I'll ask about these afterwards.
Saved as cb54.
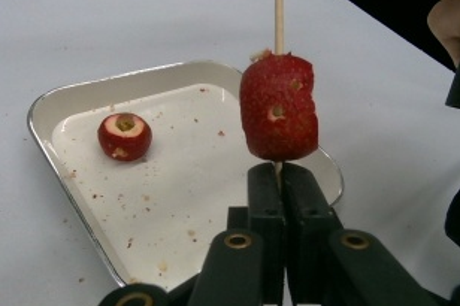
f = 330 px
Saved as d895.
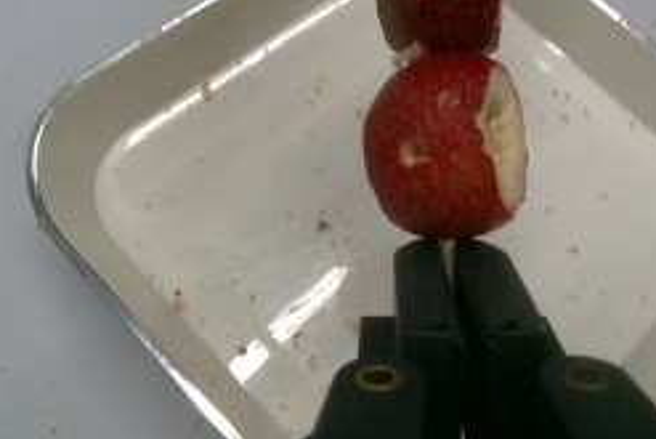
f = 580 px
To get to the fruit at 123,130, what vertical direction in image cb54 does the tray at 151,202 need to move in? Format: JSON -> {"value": "up"}
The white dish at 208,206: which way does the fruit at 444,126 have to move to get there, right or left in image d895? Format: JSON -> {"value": "left"}
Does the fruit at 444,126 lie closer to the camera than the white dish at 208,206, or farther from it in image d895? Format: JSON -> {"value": "closer"}
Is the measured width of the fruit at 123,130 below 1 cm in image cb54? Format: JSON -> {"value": false}
